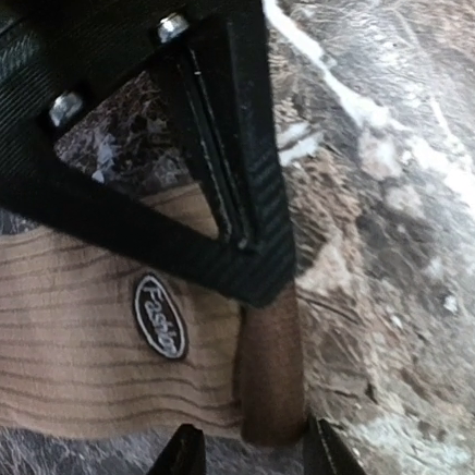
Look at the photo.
If a sheet slid horizontally across the camera's lens and covered the tan sock near (57, 336) before the oval badge, which side did it come in from, right or left?

Left

Shove the oval badge away from the tan sock near (57, 336): does it go right or left in this picture?

Right

